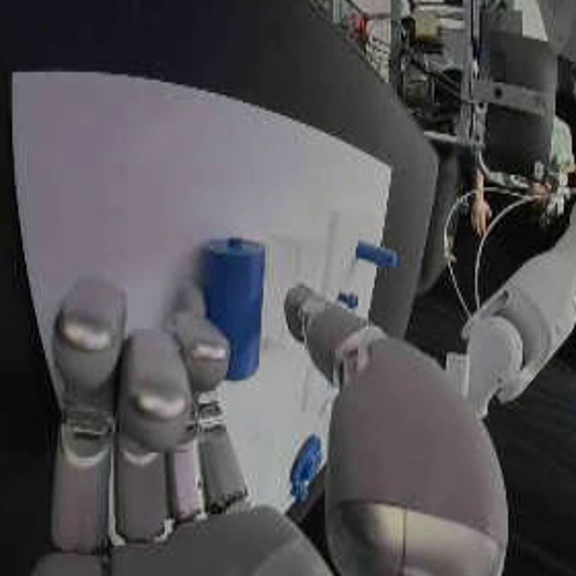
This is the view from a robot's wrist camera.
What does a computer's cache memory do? It keeps frequently used data close to the processor so it can be accessed faster.
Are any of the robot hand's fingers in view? Yes, several grey ones
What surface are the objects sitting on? A pale, whitish board or sheet
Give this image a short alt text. Robot hand reaching around a blue cylinder
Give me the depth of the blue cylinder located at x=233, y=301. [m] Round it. 0.13 m
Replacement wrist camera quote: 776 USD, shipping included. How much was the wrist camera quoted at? 776 USD
